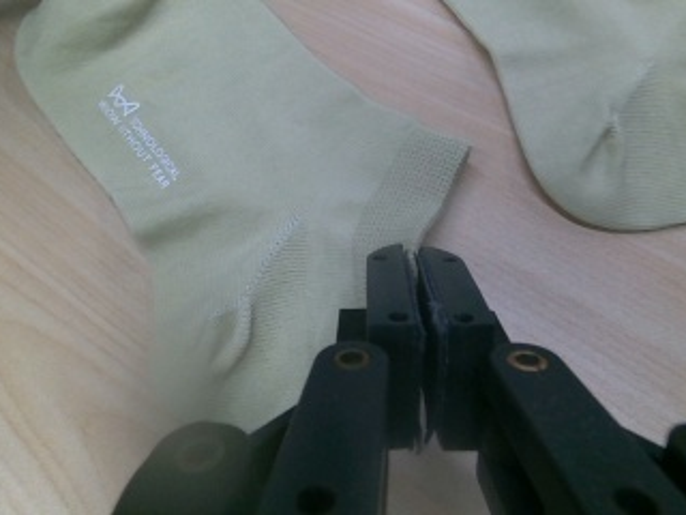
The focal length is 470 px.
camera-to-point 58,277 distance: 135 mm
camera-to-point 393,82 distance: 147 mm
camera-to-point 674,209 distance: 118 mm
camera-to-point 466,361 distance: 74 mm
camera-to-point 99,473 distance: 113 mm
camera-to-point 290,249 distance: 129 mm
